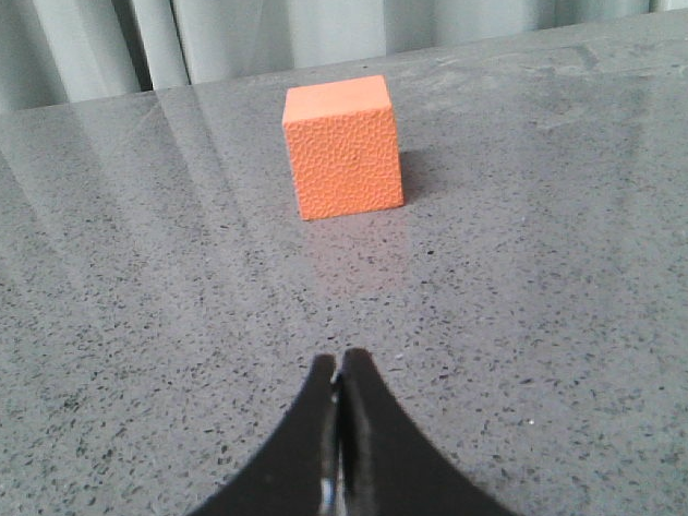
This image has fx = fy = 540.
which nearer the orange cube at 344,147 vs point 296,422: Point 296,422
dist the orange cube at 344,147 to point 430,166: 83 mm
depth at point 291,430: 82 mm
camera distance difference point 372,160 vs point 419,300: 56 mm
